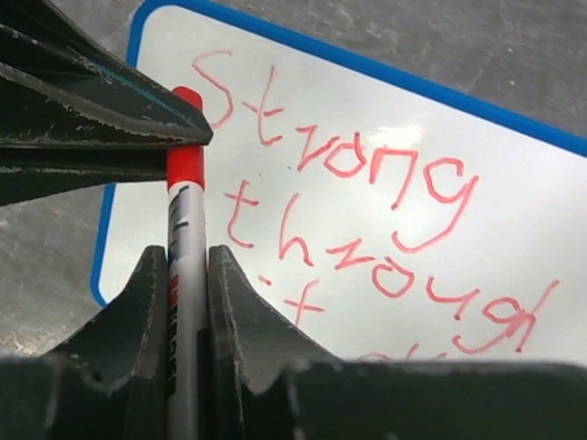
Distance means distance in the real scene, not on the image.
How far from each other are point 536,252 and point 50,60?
212 mm

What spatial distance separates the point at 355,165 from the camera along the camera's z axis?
0.254 metres

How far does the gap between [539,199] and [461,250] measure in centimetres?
3.9

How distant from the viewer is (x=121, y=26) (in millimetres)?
410

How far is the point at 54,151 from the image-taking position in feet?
0.450

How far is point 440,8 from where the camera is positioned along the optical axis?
0.437 metres

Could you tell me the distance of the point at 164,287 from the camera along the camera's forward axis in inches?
4.37

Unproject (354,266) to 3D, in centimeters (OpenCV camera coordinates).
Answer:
(2.8, 2.3, 28.4)

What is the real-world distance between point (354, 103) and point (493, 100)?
8.79 inches

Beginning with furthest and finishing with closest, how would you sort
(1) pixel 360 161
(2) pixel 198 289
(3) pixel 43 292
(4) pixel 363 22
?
(4) pixel 363 22
(3) pixel 43 292
(1) pixel 360 161
(2) pixel 198 289

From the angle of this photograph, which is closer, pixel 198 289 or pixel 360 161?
pixel 198 289

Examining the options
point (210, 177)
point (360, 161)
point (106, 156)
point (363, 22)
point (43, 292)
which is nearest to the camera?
point (106, 156)

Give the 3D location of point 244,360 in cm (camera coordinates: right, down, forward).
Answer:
(-0.7, 1.9, 7.5)

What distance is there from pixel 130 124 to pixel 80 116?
1.6 cm

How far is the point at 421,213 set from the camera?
260 mm

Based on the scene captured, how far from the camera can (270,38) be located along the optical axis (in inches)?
9.04

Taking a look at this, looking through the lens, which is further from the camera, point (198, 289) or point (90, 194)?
point (90, 194)

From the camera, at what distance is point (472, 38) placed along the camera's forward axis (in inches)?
17.07

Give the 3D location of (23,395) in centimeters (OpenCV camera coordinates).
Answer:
(-1.6, 1.0, 3.1)

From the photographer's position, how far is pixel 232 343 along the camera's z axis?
83mm

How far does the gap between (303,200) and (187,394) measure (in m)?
0.177

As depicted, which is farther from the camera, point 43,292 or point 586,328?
point 43,292

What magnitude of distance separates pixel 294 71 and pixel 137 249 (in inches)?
5.60
